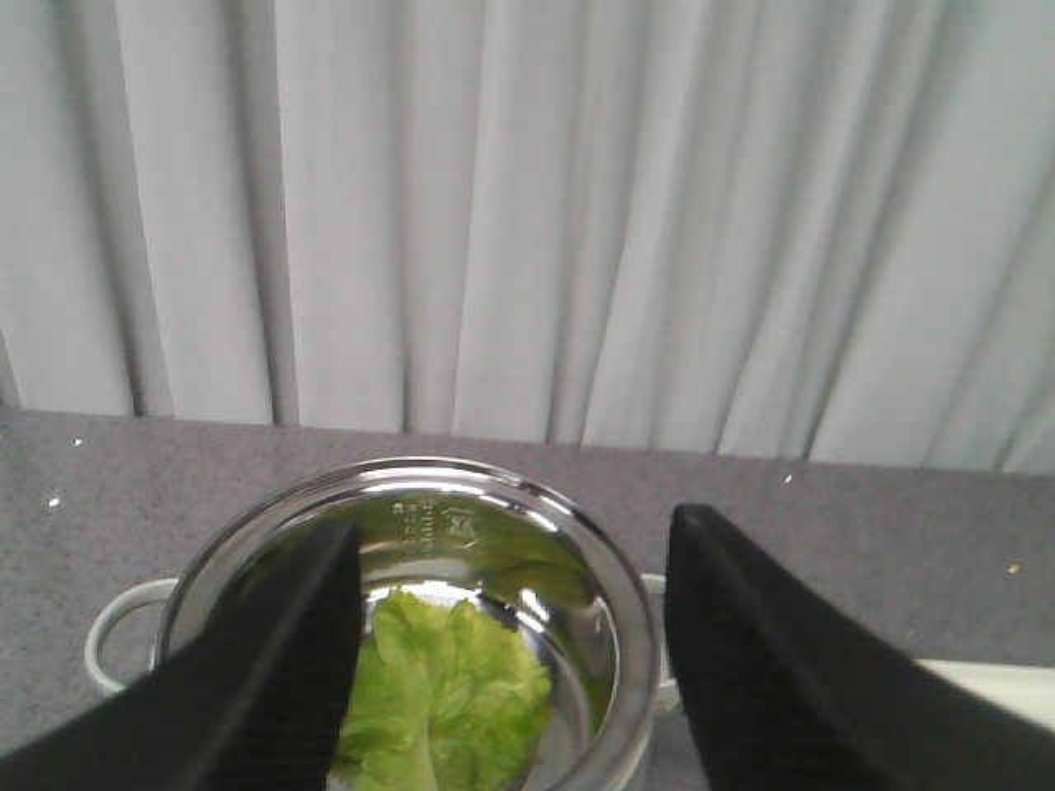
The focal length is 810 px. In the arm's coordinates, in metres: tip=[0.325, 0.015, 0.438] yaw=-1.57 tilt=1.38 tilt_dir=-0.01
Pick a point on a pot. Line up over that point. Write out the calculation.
Pot: pixel (452, 528)
Going straight down, the gripper lands: below the picture
Gap right in the picture: about -0.009 m
Gap up in the picture: about 0.284 m
Picture right, in the arm's axes = (cos(yaw), sin(yaw)) = (cos(-1.57), sin(-1.57)) = (0.001, -1.000)
Picture up, in the arm's axes = (-sin(yaw), cos(yaw)) = (1.000, 0.001)
Move = gap right * picture right + gap up * picture up = -0.009 * (0.001, -1.000) + 0.284 * (1.000, 0.001) = (0.284, 0.009) m
Target = tip + move = (0.325, 0.015) + (0.284, 0.009) = (0.609, 0.024) m
Distance to move = sqrt(0.284^2 + 0.009^2) = 0.284 m
Lined up to begin with (within 0.02 m)? 0.284 >= 0.02, so no
